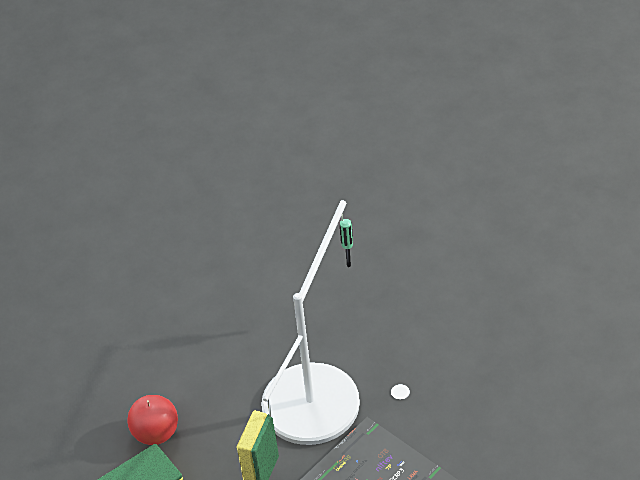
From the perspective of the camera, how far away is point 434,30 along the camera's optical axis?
7.894 ft

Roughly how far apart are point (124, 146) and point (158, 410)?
583 millimetres

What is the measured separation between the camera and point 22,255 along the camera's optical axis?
2.107m

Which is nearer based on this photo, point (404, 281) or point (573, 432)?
point (573, 432)

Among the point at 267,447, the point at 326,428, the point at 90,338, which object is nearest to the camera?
the point at 267,447

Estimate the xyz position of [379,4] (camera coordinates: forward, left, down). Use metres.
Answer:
(2.466, -0.103, -0.410)

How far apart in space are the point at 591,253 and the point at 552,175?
0.168 m

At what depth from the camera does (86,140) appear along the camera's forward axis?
2.274 meters

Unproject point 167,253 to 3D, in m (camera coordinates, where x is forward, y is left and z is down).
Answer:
(2.089, 0.225, 0.020)

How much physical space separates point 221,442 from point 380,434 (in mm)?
208

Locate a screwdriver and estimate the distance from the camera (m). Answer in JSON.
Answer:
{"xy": [346, 238], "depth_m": 1.855}

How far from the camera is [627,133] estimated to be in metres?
2.198

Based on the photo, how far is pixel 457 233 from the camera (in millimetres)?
2076

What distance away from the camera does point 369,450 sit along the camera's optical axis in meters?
1.808

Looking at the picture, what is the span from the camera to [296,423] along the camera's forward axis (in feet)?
6.047

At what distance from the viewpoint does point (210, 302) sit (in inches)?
79.40

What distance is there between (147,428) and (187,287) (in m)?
0.287

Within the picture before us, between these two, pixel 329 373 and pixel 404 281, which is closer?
pixel 329 373
